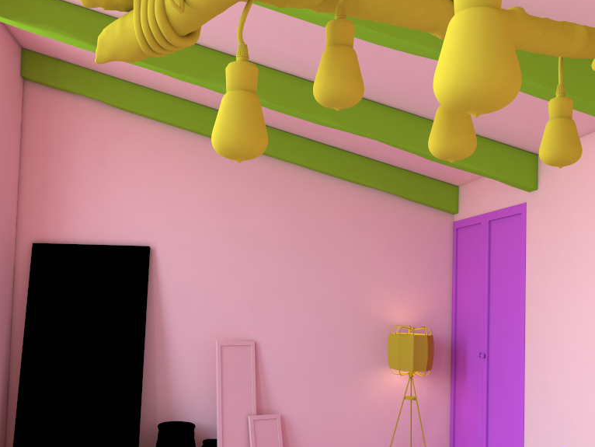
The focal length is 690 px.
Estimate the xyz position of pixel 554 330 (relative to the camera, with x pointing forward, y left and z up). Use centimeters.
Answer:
(513, -190, -79)

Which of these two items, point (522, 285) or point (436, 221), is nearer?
point (522, 285)

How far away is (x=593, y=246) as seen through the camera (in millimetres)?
4686

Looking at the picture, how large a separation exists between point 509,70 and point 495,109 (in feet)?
0.17

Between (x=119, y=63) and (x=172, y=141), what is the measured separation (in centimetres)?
100

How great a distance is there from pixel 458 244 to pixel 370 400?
1858 millimetres

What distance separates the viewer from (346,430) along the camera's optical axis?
7.01m

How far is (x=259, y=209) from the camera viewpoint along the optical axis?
23.3 feet

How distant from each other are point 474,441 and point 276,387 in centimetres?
198

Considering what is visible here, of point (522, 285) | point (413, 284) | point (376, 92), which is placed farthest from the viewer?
point (413, 284)

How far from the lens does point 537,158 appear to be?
18.2ft

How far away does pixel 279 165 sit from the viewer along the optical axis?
718 cm

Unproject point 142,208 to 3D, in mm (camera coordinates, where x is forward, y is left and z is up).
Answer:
(6955, 1575, 150)

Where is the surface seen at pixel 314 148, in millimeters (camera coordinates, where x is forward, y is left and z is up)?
(7104, -177, 769)

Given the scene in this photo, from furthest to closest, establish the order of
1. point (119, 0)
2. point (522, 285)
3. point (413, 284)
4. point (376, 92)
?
1. point (413, 284)
2. point (522, 285)
3. point (376, 92)
4. point (119, 0)

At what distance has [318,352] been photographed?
23.1ft

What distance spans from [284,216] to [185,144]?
1.26 meters

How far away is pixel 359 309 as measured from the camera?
7146 mm

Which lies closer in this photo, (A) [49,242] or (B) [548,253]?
(B) [548,253]

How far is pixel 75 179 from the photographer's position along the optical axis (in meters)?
6.90

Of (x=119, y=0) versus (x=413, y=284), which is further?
(x=413, y=284)

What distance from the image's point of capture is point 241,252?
7.04 meters

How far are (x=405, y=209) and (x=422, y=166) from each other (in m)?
0.59
